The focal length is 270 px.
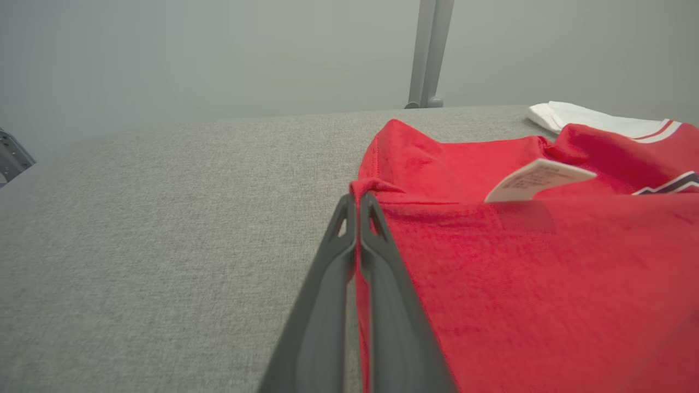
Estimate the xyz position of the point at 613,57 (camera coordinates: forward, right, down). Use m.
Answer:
(0.595, 0.613, -0.295)

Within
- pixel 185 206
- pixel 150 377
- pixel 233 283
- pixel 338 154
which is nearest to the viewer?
pixel 150 377

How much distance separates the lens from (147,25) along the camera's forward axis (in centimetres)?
48.4

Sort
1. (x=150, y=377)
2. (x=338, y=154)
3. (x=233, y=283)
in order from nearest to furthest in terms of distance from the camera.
(x=150, y=377)
(x=233, y=283)
(x=338, y=154)

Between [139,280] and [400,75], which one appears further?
[400,75]

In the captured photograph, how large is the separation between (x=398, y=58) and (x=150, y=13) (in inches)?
19.00

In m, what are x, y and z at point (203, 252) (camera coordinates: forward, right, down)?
(0.166, -0.094, 0.044)

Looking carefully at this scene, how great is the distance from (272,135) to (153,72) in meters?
0.451

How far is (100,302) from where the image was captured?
0.468ft

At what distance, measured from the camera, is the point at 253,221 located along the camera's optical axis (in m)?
0.185

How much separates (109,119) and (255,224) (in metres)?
0.678

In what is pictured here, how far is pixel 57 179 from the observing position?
0.240 meters

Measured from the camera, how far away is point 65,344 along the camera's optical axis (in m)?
0.125

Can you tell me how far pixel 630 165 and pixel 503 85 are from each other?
512mm

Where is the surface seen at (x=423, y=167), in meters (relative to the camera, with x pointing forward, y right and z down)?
(0.210, 0.057, -0.013)

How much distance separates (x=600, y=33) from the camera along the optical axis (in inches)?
22.08

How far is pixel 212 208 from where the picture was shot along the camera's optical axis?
0.196 meters

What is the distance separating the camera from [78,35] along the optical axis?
1.573 feet

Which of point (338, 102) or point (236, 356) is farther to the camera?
point (338, 102)

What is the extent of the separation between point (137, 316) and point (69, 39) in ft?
2.169

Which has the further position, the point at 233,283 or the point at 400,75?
the point at 400,75

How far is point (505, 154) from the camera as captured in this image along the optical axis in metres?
0.231

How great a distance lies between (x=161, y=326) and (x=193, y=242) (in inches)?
2.09
